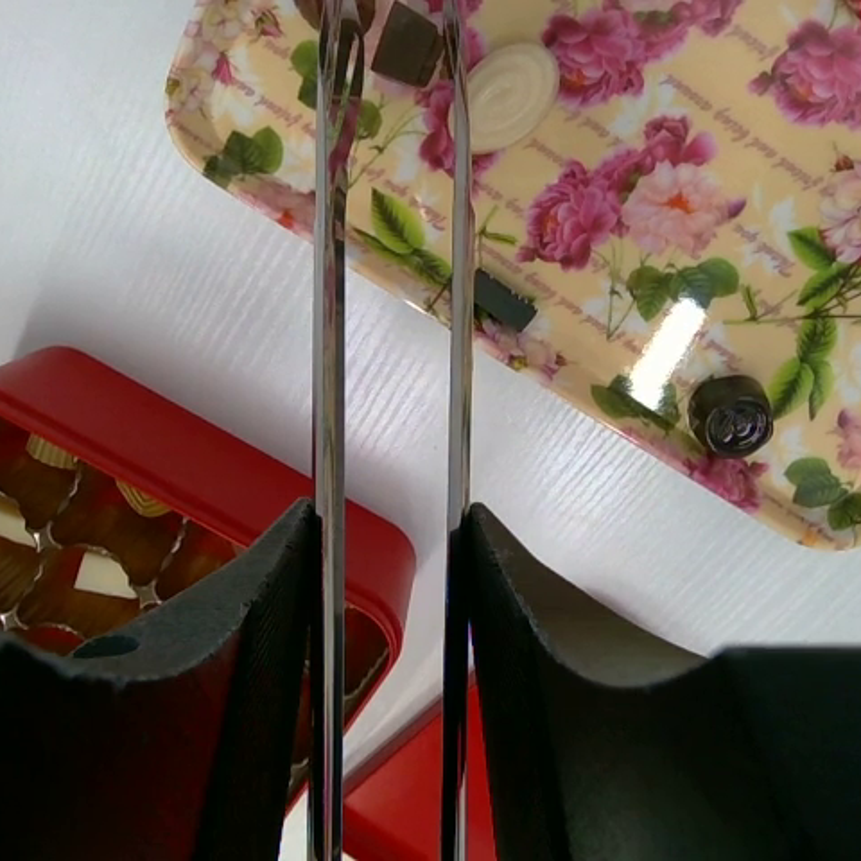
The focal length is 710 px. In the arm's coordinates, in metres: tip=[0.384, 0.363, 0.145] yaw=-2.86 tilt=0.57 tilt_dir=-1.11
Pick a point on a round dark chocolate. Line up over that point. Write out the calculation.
Round dark chocolate: pixel (729, 413)
Where the gripper would land: (432, 376)
Offset right in the picture ≈ 0.103 m
Offset up in the picture ≈ -0.006 m
Picture right, in the arm's axes = (cos(yaw), sin(yaw)) = (cos(-2.86), sin(-2.86)) = (-0.961, -0.278)
Picture up, in the arm's axes = (-sin(yaw), cos(yaw)) = (0.278, -0.961)
Move = offset right × picture right + offset up × picture up = 0.103 × (-0.961, -0.278) + (-0.006) × (0.278, -0.961) = (-0.101, -0.023) m
Goal = tip + move = (0.384, 0.363) + (-0.101, -0.023) = (0.283, 0.340) m
Length of the move = √((-0.101)² + (-0.023)²) = 0.104 m
Lined up to begin with (within 0.02 m)? 0.104 ≥ 0.02, so no
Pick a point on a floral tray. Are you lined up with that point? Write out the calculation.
Floral tray: pixel (741, 189)
Where the gripper would land: (432, 376)
Offset right in the picture ≈ 0.100 m
Offset up in the picture ≈ 0.068 m
Picture right, in the arm's axes = (cos(yaw), sin(yaw)) = (cos(-2.86), sin(-2.86)) = (-0.961, -0.278)
Picture up, in the arm's axes = (-sin(yaw), cos(yaw)) = (0.278, -0.961)
Move = offset right × picture right + offset up × picture up = 0.100 × (-0.961, -0.278) + 0.068 × (0.278, -0.961) = (-0.077, -0.093) m
Goal = tip + move = (0.384, 0.363) + (-0.077, -0.093) = (0.307, 0.270) m
Length of the move = √((-0.077)² + (-0.093)²) = 0.121 m
Lined up (within 0.02 m)? 0.121 ≥ 0.02, so no
